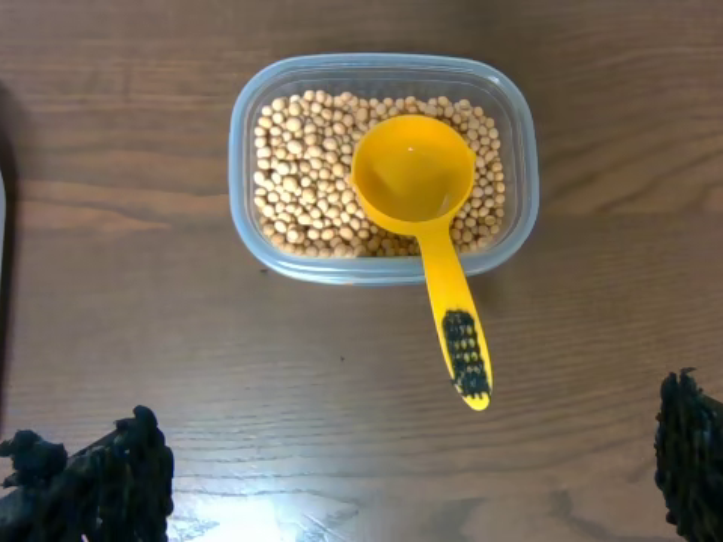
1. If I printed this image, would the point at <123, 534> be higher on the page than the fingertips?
No.
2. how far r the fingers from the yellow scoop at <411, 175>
That's about 19.7 centimeters.
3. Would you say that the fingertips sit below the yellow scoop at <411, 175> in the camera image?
Yes.
